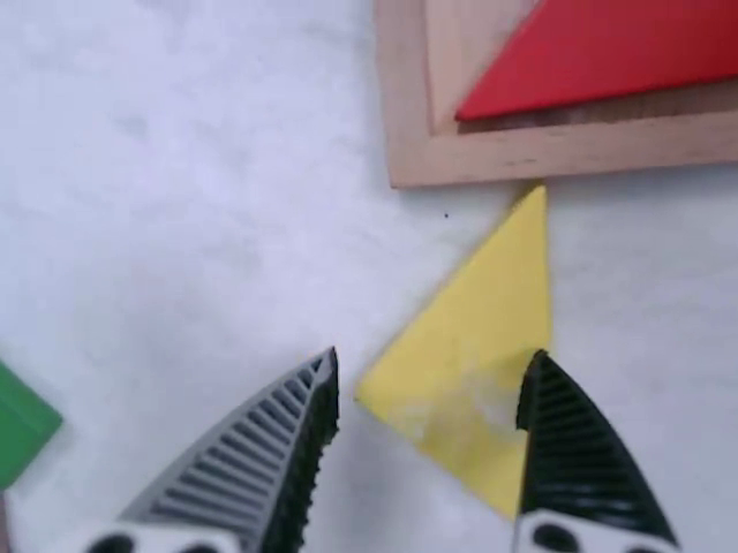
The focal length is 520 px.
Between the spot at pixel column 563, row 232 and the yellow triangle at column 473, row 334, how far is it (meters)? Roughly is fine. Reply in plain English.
Going straight from the yellow triangle at column 473, row 334 to the spot at pixel column 563, row 232 covers 0.03 m.
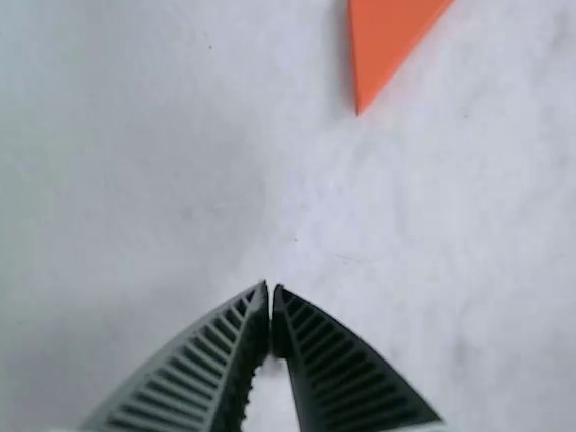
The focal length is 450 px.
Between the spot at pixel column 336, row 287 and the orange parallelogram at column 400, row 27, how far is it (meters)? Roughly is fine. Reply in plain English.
Going straight from the orange parallelogram at column 400, row 27 to the spot at pixel column 336, row 287 covers 0.08 m.
